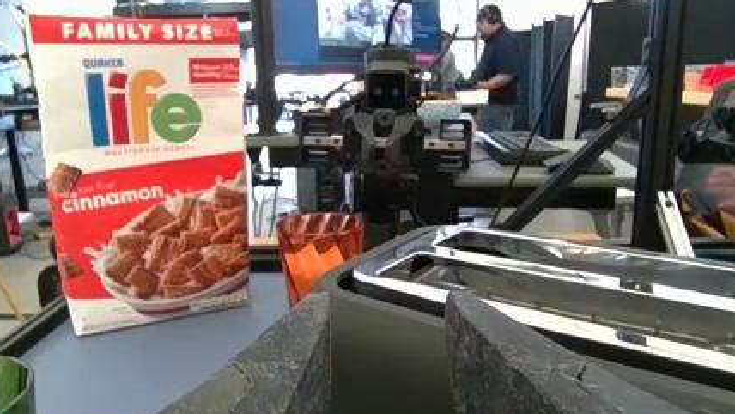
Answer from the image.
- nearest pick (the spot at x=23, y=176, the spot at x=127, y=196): the spot at x=127, y=196
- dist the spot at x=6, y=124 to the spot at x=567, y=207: 3.970 m
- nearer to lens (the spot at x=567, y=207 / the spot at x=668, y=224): the spot at x=668, y=224
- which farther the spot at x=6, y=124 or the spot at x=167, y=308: the spot at x=6, y=124
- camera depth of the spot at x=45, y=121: 0.507 m
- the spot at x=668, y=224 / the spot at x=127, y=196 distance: 0.643 m
